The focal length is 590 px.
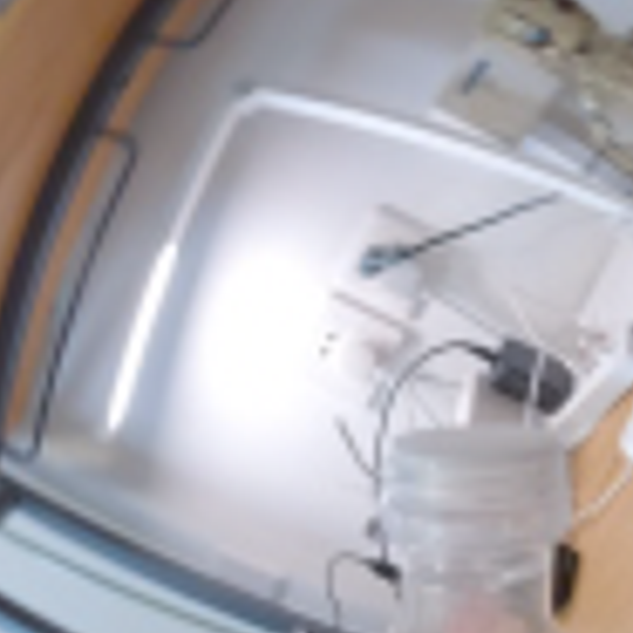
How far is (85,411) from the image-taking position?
636 millimetres

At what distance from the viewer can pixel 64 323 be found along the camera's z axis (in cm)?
49.7

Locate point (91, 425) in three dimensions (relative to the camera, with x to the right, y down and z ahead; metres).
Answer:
(-0.260, 0.106, 0.636)

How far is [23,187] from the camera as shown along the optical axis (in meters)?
0.454

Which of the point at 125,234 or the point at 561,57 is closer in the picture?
the point at 561,57

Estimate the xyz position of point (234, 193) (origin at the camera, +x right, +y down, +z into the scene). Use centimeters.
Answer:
(-8.6, -12.5, 58.8)

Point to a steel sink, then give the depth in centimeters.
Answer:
(187, 330), 60.9 centimeters

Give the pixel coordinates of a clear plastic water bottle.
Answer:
(466, 588)

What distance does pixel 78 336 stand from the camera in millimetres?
626

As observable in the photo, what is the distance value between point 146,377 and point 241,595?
259 mm

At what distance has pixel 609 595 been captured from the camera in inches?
12.32

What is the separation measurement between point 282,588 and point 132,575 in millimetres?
180

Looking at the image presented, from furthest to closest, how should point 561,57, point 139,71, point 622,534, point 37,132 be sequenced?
point 139,71 → point 37,132 → point 561,57 → point 622,534

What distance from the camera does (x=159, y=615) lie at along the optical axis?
2.077 feet

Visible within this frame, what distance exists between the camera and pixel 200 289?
602mm

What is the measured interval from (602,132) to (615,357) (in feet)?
0.615

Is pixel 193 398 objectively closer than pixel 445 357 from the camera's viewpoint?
No

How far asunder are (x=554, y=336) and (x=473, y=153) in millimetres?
205

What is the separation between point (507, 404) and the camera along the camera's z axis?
18.57 inches
